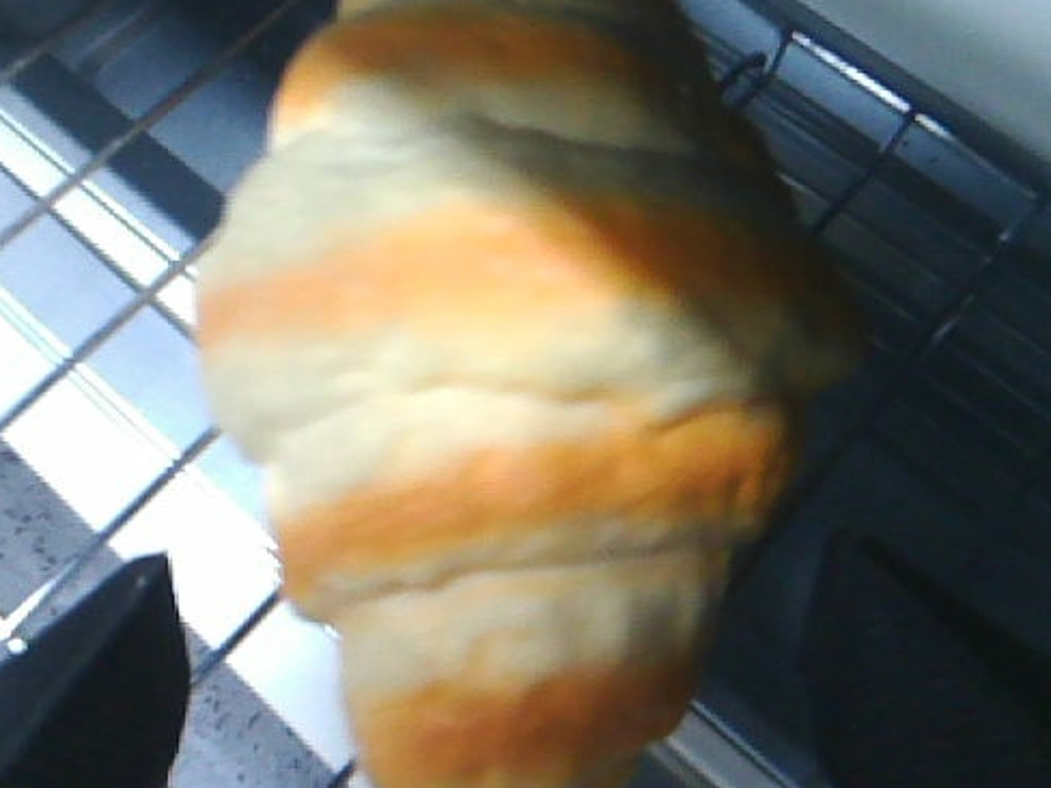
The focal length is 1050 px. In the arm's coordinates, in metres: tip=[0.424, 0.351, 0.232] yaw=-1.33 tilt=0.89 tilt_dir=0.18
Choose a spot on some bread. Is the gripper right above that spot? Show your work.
Bread: pixel (496, 377)
Going straight down, the gripper lands at: (510, 621)
Gap right in the picture ≈ -0.002 m
Gap up in the picture ≈ 0.019 m
Picture right, in the arm's axes = (cos(yaw), sin(yaw)) = (cos(-1.33), sin(-1.33)) = (0.238, -0.971)
Picture up, in the arm's axes = (-sin(yaw), cos(yaw)) = (0.971, 0.238)
Move = gap right × picture right + gap up × picture up = -0.002 × (0.238, -0.971) + 0.019 × (0.971, 0.238) = (0.018, 0.006) m
Goal = tip + move = (0.424, 0.351) + (0.018, 0.006) = (0.442, 0.357) m
Distance to move = √(0.018² + 0.006²) = 0.019 m
Lined up (within 0.02 m)? 0.019 < 0.02, so yes
